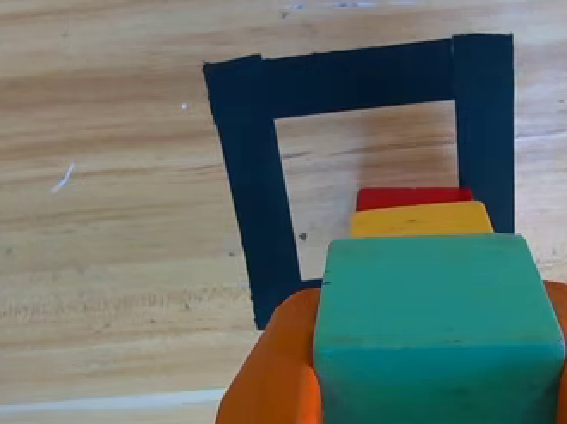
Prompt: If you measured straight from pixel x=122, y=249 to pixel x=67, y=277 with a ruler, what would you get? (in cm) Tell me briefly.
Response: The direct distance between pixel x=122, y=249 and pixel x=67, y=277 works out to 2.6 cm.

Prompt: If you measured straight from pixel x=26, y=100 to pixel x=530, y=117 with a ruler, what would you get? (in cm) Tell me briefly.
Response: The direct distance between pixel x=26, y=100 and pixel x=530, y=117 works out to 17.3 cm.

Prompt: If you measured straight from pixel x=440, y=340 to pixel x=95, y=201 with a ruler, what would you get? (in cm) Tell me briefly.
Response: The direct distance between pixel x=440, y=340 and pixel x=95, y=201 works out to 18.0 cm.

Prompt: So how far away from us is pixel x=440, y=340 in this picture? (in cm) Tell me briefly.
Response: The range from the camera to pixel x=440, y=340 is 10.8 cm.

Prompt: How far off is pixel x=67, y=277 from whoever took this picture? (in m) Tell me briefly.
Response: Looking through the camera, pixel x=67, y=277 is about 0.274 m away.

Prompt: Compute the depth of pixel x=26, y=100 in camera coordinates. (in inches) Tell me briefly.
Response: The estimated depth of pixel x=26, y=100 from the camera is 9.9 in.

